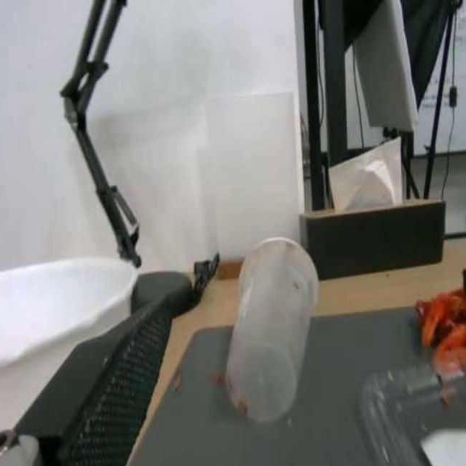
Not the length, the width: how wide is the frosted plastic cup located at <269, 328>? 0.069 meters
